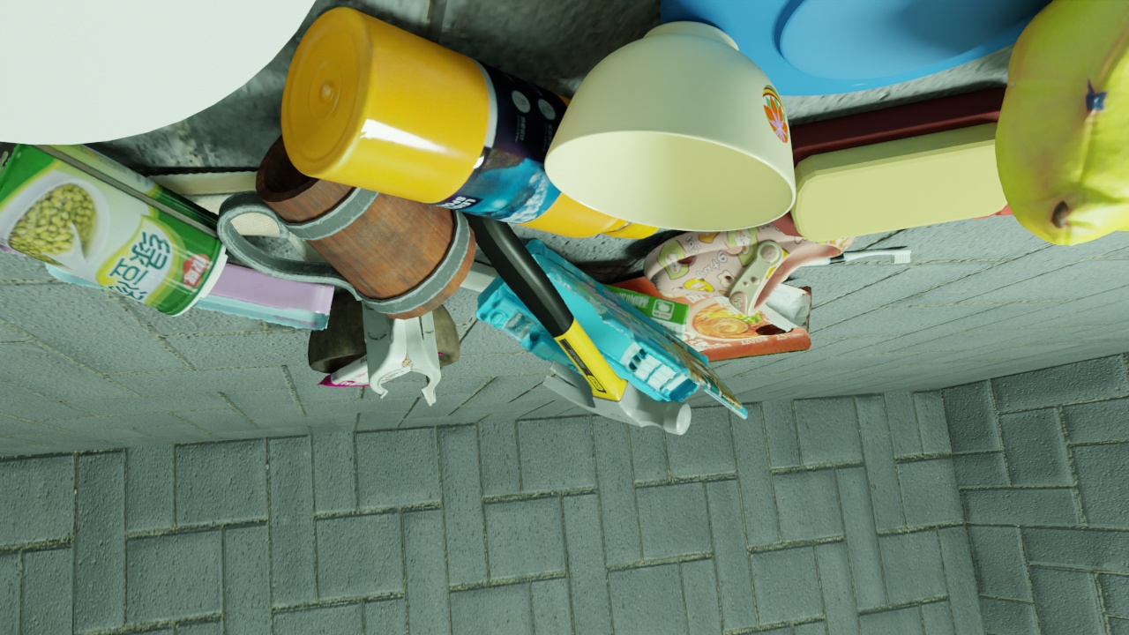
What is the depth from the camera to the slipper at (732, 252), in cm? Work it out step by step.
Opposite edges: (644, 262), (853, 241)
Physical size across the view ≈ 19.5 cm
Size in the image = √((853 - 644)² + (262 - 241)²) = 210 px
Focal length ≈ 810 px
Distance = focal length × physical size / size in the image = 810 × 19.5 / 210 = 75.2 cm
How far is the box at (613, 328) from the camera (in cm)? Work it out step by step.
Opposite edges: (539, 265), (746, 409)
Physical size across the view ≈ 23.3 cm
Size in the image = √((746 - 539)² + (409 - 265)²) = 252 px
Distance = focal length × physical size / size in the image = 810 × 23.3 / 252 = 74.9 cm
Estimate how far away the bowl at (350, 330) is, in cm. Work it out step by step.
Opposite edges: (308, 340), (457, 332)
Physical size across the view ≈ 16.3 cm
Size in the image = √((457 - 308)² + (340 - 332)²) = 149 px
Distance = focal length × physical size / size in the image = 810 × 16.3 / 149 = 88.6 cm
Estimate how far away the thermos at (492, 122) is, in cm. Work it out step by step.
Opposite edges: (284, 143), (656, 228)
Physical size across the view ≈ 20.9 cm
Size in the image = √((656 - 284)² + (228 - 143)²) = 382 px
Distance = focal length × physical size / size in the image = 810 × 20.9 / 382 = 44.3 cm
